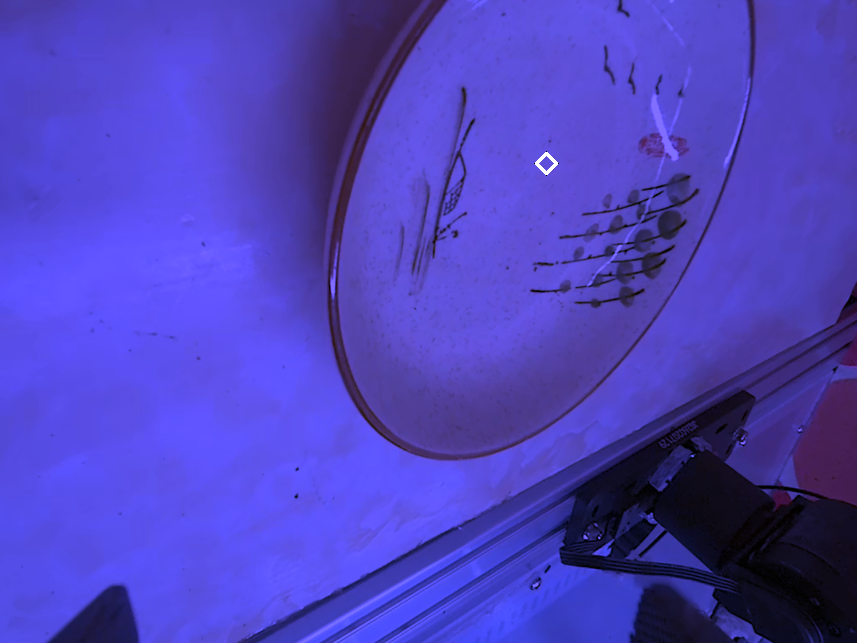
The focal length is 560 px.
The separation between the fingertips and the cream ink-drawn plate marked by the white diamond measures 16.2 cm.
